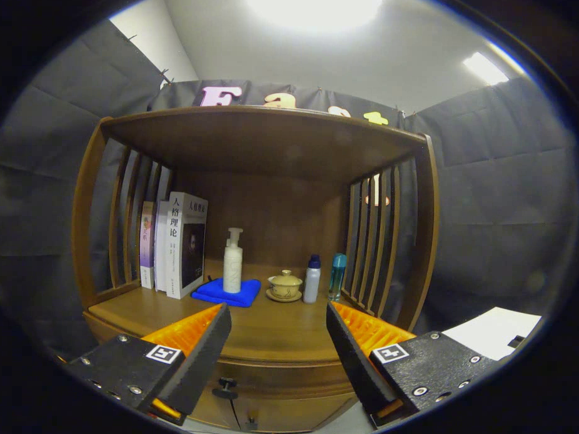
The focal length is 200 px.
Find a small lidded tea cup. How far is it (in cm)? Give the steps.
Position in the image: (286, 285)
Opposite edges: (268, 283), (299, 288)
Span in the image = sqrt((299 - 268)^2 + (288 - 283)^2) = 31 px
Real span ≈ 7.2 cm
Distance from the camera = focal length * real span / span in the image = 200 * 7.2 / 31 = 46.5 cm
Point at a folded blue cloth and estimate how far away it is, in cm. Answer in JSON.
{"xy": [221, 296], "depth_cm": 41.1}
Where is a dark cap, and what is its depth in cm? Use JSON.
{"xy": [314, 260], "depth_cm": 45.7}
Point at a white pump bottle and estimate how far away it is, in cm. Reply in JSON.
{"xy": [233, 264], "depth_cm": 45.5}
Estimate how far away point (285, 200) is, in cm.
57.0
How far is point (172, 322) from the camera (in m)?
0.28
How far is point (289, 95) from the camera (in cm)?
103.7
